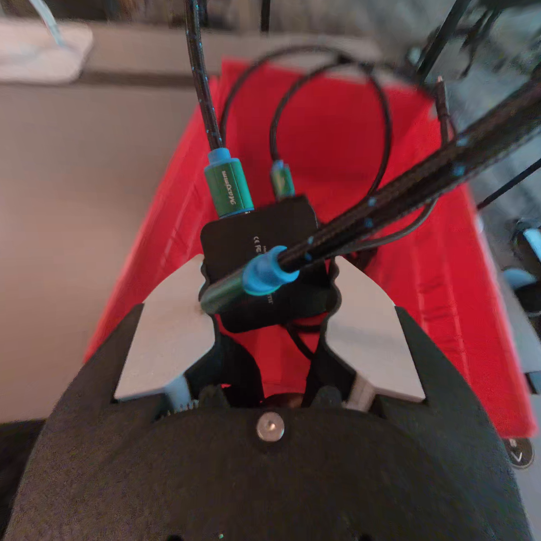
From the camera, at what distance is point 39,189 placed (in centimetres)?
26.2

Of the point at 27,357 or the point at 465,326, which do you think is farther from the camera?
the point at 27,357

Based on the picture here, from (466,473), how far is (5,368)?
29.8 cm

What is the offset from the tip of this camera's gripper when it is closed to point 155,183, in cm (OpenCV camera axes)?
(-14.1, -9.9, 13.5)

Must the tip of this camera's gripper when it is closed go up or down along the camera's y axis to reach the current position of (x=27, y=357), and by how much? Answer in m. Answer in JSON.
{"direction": "down", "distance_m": 0.082}

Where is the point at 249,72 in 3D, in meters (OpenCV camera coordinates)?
(-0.020, -0.186, 0.213)

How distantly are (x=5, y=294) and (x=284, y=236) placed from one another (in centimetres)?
27.4

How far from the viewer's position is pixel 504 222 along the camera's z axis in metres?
1.254

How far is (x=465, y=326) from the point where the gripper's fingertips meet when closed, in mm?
133

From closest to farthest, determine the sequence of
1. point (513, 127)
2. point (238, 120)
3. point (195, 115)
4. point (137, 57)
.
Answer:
1. point (513, 127)
2. point (195, 115)
3. point (238, 120)
4. point (137, 57)

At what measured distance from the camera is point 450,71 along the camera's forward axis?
6.100 feet

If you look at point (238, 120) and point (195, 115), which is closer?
point (195, 115)

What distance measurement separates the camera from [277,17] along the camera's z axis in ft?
6.772

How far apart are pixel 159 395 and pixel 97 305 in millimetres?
204

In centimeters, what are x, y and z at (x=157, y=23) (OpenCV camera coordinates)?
(-93.1, -203.0, 186.4)

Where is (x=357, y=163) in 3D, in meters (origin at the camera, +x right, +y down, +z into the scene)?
(0.110, -0.134, 0.285)

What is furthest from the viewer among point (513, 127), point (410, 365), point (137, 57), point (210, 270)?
point (137, 57)

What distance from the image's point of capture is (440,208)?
0.606ft

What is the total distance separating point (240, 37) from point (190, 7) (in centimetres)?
47.0

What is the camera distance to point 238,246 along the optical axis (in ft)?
0.379

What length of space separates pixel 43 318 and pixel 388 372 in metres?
0.278

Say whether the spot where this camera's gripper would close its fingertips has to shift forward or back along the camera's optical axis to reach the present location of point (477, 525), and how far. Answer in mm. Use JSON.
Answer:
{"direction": "back", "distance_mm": 107}

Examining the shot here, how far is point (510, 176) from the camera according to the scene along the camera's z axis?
54.77 inches

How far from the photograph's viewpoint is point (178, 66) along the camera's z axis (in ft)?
1.271

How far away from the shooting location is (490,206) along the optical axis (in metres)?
1.294

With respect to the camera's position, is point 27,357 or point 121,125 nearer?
point 27,357

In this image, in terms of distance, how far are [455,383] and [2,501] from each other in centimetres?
25.9
